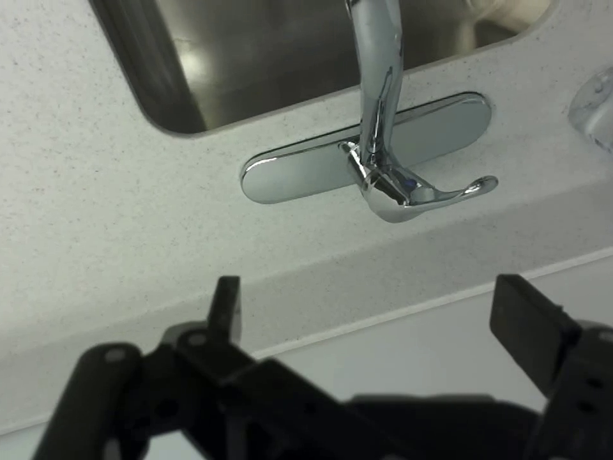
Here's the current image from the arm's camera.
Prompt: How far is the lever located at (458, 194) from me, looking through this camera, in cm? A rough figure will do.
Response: 32

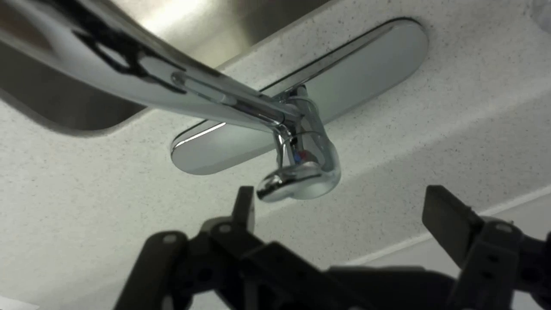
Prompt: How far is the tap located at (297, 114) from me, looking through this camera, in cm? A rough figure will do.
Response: 24

